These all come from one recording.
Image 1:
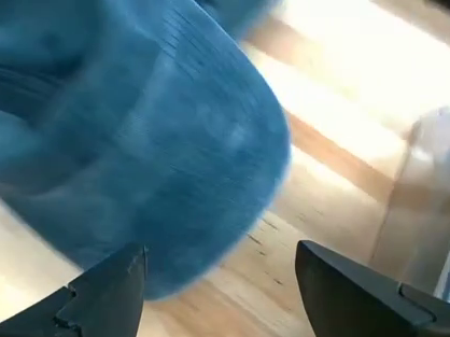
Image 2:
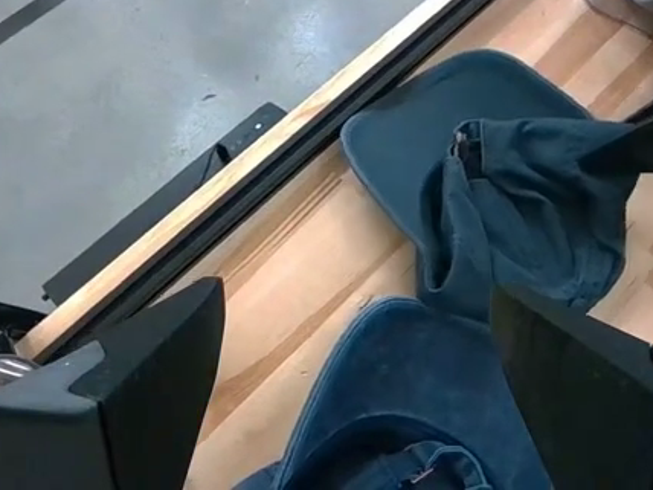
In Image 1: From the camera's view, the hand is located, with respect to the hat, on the right.
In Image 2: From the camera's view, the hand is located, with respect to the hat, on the left.
